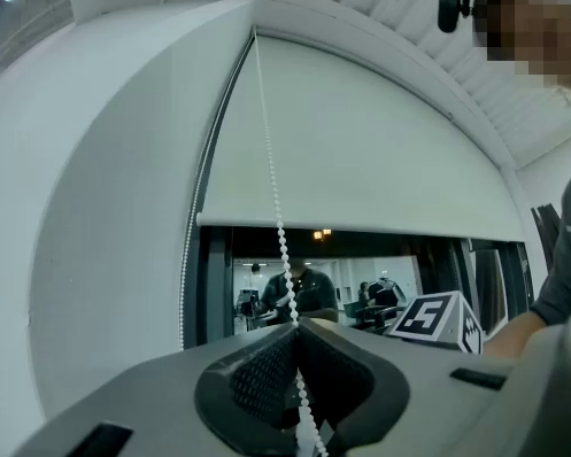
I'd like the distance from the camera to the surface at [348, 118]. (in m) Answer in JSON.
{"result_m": 0.476}
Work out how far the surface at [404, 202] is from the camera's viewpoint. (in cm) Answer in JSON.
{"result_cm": 40.2}
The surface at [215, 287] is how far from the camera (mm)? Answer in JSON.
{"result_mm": 283}
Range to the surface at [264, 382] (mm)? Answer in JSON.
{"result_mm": 64}
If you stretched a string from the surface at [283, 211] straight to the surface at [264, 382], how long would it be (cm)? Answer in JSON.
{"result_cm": 25.7}
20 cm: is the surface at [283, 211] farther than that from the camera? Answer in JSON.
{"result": true}
